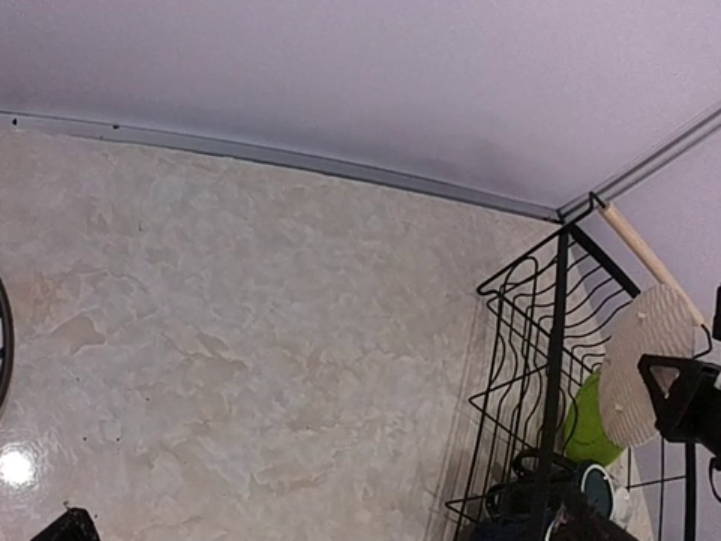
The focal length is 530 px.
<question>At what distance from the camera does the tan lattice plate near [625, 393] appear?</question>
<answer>Somewhere near 489 millimetres.</answer>
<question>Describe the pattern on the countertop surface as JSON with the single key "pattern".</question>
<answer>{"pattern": "marbled"}</answer>
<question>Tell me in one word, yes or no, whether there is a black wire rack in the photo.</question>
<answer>Yes</answer>
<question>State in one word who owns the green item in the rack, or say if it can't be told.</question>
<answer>Unknown</answer>
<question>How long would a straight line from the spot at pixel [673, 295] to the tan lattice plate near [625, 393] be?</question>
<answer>Roughly 112 millimetres in a straight line.</answer>
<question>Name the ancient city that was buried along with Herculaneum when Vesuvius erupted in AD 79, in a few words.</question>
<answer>Pompeii</answer>
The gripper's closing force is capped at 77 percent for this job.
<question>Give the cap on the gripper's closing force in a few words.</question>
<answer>77 percent</answer>
